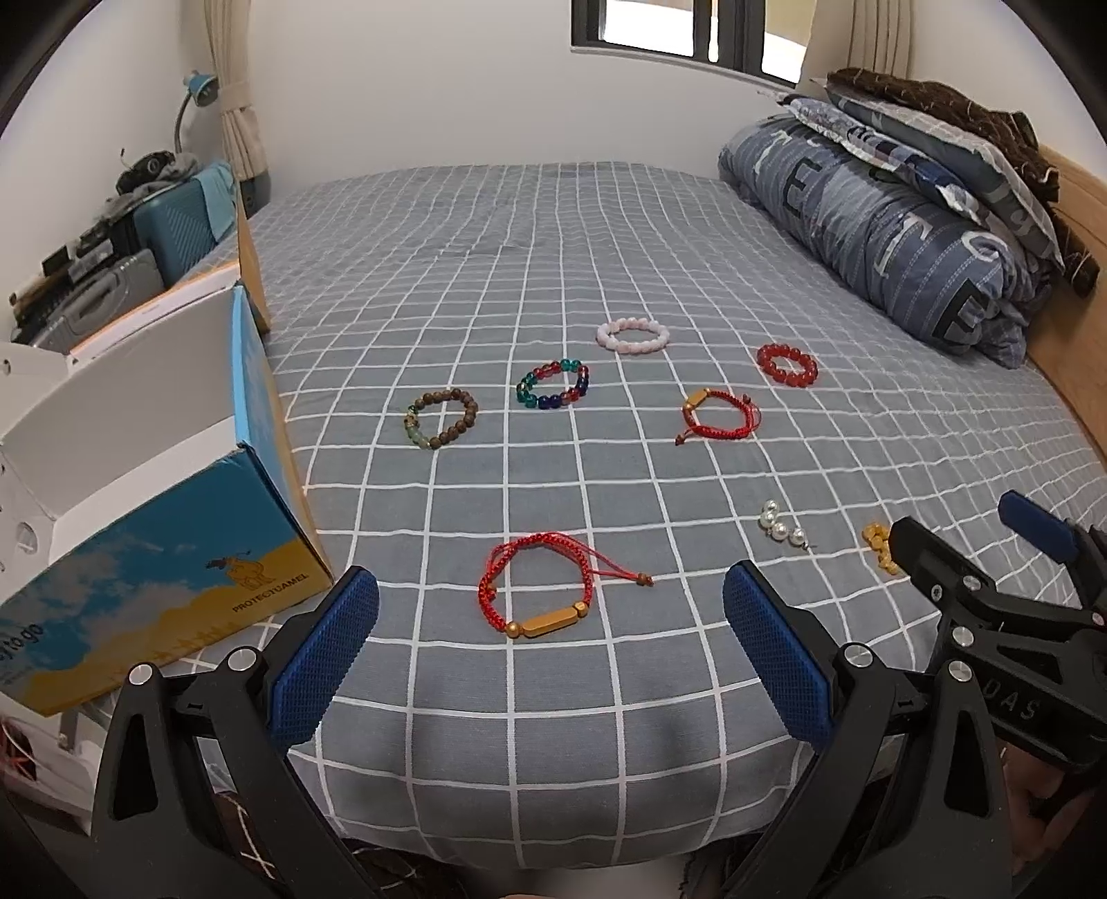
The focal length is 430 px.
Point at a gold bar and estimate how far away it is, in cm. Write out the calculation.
Location: (559, 619)
Endpoints: (521, 631), (577, 613)
Apparent size = √((577 - 521)² + (631 - 613)²) = 59 px
Physical size ≈ 3.0 cm
Distance = focal length × physical size / apparent size = 430 × 3.0 / 59 = 21.9 cm
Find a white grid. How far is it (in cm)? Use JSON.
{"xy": [413, 282], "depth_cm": 54.2}
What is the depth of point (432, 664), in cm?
18.9
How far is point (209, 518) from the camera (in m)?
0.143
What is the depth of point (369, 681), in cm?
17.9
